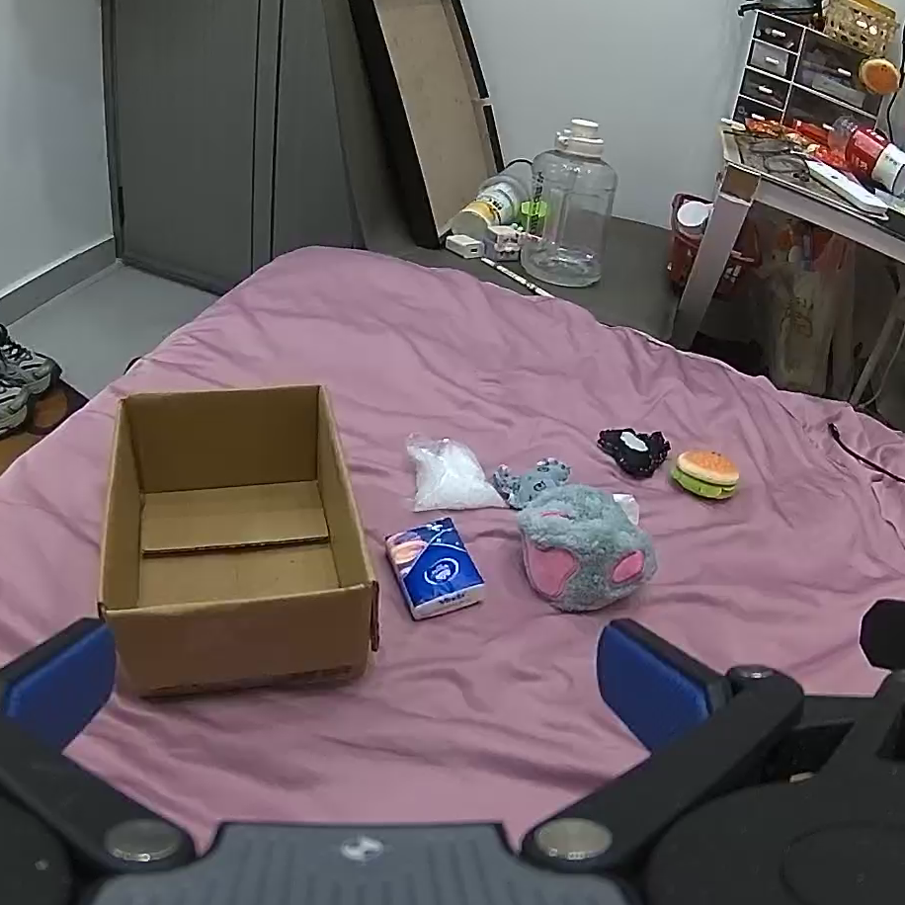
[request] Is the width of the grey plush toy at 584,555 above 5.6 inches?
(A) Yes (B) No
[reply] B
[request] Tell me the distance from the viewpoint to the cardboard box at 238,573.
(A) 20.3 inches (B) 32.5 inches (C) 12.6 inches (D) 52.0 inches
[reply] A
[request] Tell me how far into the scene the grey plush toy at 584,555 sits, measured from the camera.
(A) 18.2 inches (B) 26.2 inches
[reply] A
